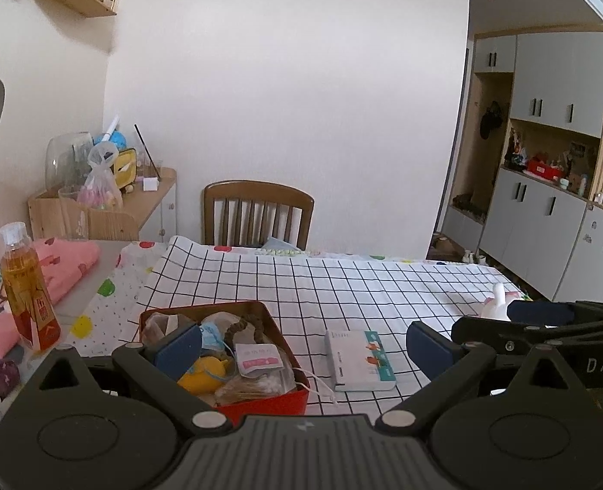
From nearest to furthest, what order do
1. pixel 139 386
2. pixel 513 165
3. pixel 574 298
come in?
pixel 139 386, pixel 574 298, pixel 513 165

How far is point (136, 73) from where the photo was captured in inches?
41.99

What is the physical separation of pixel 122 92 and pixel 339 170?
1014mm

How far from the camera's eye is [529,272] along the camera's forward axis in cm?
209.1

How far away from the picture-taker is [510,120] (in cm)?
225.1

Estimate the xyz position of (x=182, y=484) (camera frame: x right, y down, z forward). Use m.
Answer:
(-0.019, 0.037, 0.038)

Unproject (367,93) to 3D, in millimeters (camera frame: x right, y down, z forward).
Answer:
(286, -662, 1285)

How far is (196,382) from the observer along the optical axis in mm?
310

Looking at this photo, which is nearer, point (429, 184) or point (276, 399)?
point (276, 399)

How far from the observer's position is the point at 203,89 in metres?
1.160

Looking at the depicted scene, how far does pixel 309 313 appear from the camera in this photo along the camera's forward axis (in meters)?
0.562

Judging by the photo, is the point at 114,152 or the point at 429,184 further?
the point at 429,184

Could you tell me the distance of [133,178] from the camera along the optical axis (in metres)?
1.062

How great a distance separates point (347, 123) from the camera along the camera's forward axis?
132.7 cm

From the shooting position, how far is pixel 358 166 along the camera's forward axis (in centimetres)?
141.4

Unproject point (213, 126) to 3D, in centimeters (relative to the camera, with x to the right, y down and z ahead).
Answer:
(-36.2, -48.4, 123.0)

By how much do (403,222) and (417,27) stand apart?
0.978 metres

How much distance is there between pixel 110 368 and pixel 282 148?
1319mm

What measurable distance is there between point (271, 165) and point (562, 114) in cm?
220.1

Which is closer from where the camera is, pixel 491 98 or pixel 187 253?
pixel 187 253

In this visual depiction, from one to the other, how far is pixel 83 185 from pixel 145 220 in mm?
208

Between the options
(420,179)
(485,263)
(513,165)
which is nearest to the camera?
(420,179)

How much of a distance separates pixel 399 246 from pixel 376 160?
1.555 ft
